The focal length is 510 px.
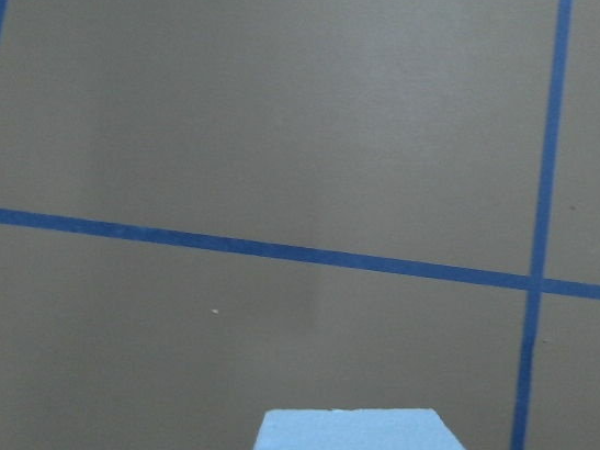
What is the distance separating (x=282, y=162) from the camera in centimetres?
35.0

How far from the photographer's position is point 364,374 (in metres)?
0.334

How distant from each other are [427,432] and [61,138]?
30.6 centimetres

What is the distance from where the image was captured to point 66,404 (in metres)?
0.326

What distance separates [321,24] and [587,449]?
13.61 inches

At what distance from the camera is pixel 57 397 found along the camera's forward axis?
1.071 ft

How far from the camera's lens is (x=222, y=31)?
36.1cm

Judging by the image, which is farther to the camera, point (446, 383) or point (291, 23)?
point (291, 23)

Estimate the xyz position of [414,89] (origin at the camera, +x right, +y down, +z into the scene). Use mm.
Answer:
(81, -96, 359)

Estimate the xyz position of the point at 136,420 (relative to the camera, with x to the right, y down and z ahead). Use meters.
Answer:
(-0.105, 0.126, 0.326)

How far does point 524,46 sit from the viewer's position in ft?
1.202

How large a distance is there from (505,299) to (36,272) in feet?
1.032

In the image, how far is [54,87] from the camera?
35.2 cm

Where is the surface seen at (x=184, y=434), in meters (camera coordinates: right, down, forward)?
(-0.074, 0.135, 0.326)

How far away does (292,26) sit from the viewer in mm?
363

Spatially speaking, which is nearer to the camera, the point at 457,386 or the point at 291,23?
the point at 457,386

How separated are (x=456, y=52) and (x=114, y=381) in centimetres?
32.6

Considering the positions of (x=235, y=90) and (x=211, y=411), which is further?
(x=235, y=90)

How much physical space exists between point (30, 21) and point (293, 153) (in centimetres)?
20.3

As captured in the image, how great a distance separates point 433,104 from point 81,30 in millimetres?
251

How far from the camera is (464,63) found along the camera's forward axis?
36.3 cm
